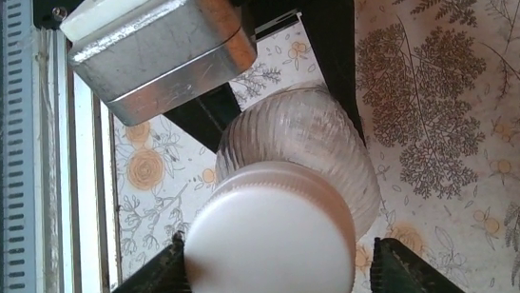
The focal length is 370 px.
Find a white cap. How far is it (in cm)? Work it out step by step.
Location: (269, 249)
Opposite edges: (184, 252), (354, 252)
Apparent span = 354 - 184 = 170 px
True span ≈ 3.7 cm
Depth = focal length × true span / apparent span = 370 × 3.7 / 170 = 8.1 cm
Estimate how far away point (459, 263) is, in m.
0.286
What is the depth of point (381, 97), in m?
0.317
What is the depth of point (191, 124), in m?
0.159
